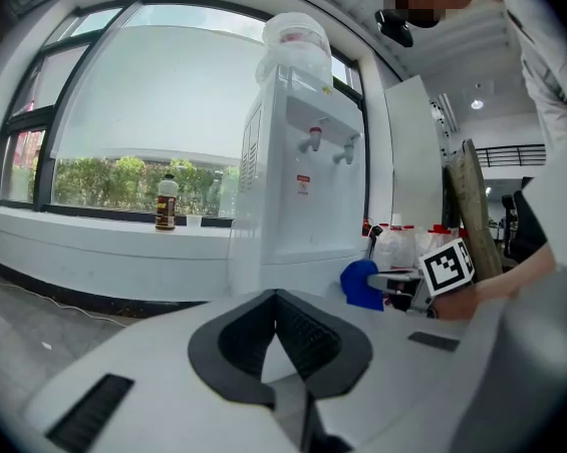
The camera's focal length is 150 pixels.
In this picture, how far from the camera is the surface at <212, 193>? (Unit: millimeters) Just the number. 896
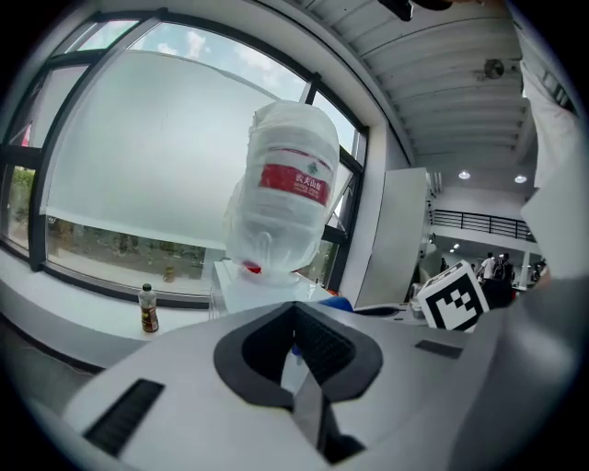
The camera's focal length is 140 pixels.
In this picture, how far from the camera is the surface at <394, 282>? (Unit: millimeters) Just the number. 1027
